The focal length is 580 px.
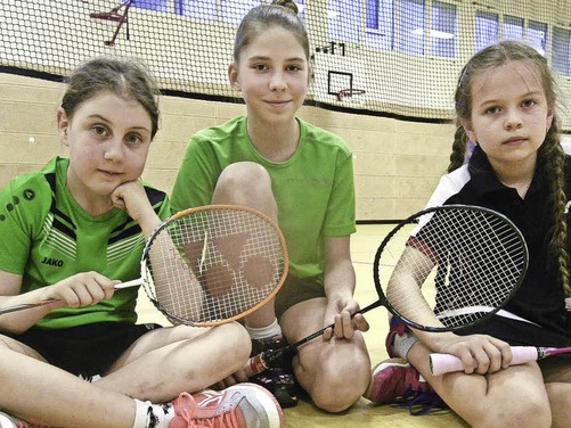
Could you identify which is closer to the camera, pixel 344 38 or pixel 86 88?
pixel 86 88

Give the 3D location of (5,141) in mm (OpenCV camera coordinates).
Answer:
(-3247, -838, 6694)

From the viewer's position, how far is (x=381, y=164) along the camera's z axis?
9.22m

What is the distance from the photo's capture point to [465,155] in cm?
173

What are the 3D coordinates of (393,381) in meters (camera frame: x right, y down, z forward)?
(0.29, 0.45, 1.57)

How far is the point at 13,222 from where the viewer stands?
1.38 metres

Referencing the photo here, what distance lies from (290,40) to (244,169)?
43 cm

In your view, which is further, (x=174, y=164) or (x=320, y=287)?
(x=174, y=164)

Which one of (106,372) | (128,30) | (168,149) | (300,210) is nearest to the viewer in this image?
(106,372)

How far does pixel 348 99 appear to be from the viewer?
806 cm

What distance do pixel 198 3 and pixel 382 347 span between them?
18.3 ft

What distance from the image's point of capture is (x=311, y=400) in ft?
5.32

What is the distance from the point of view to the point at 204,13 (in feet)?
20.9

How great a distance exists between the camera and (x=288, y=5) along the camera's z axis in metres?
2.47

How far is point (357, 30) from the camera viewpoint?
306 inches

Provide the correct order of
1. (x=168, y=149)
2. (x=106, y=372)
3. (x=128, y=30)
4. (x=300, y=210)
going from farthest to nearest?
(x=168, y=149) → (x=128, y=30) → (x=300, y=210) → (x=106, y=372)

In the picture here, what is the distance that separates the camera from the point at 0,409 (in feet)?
3.79

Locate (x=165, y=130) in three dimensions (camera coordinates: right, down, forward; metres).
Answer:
(-1.53, -1.07, 7.45)

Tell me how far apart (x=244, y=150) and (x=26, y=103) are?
19.1ft

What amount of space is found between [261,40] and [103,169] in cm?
62

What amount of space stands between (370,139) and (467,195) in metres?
7.65

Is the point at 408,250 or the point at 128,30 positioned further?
the point at 128,30

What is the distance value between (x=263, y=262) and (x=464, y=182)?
0.58 metres
